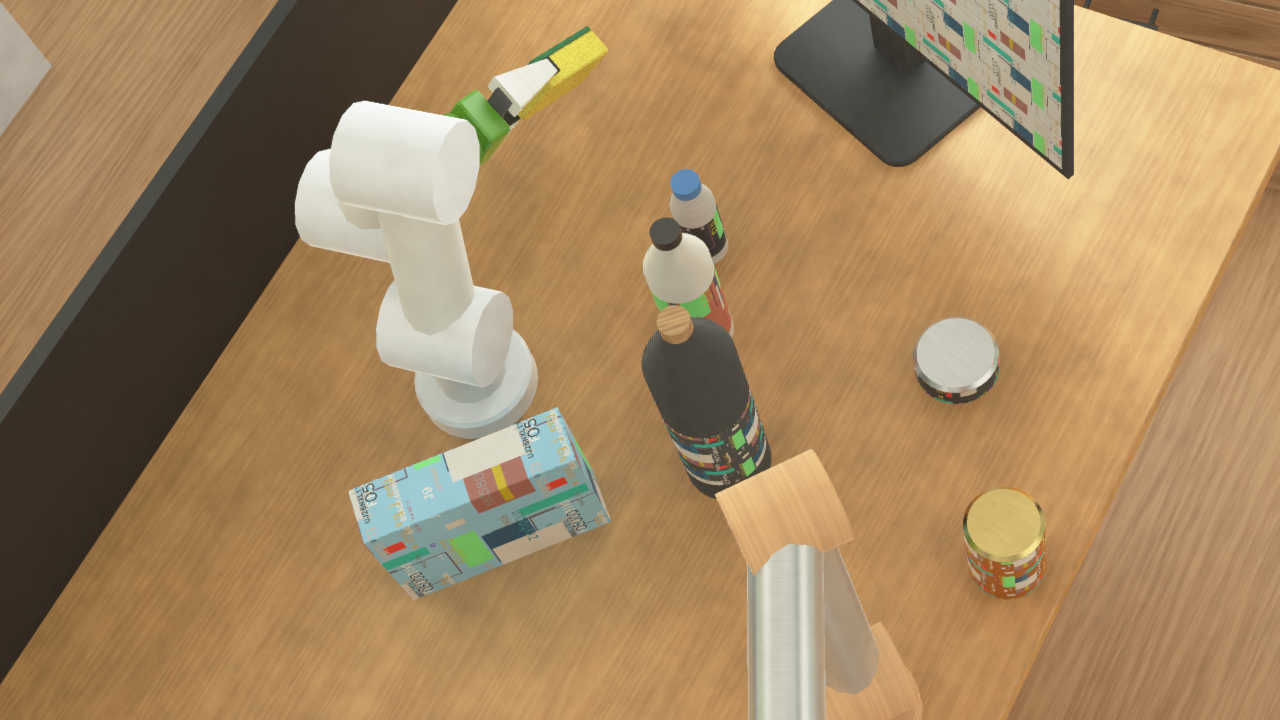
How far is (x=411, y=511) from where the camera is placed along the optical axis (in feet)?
6.080

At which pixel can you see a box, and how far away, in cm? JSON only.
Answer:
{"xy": [480, 505], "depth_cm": 185.9}

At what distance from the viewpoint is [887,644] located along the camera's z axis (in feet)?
5.689

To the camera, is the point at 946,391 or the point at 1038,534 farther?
the point at 946,391

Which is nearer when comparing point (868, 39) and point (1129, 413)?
point (1129, 413)

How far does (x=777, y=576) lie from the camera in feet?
5.188

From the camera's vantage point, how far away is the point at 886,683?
1725mm

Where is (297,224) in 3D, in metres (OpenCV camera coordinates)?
(-0.334, -0.132, 1.910)

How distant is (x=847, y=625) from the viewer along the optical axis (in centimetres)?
167.5

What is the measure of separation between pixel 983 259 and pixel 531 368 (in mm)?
483

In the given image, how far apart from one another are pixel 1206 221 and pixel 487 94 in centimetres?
81.0

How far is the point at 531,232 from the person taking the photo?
7.075ft

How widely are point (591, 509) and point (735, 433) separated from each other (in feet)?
0.611

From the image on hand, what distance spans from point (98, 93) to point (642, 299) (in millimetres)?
1656

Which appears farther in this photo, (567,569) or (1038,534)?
(567,569)

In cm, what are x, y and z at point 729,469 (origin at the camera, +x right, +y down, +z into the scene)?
(8.7, 10.6, 190.4)

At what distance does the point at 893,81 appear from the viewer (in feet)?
7.017

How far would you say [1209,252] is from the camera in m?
1.986
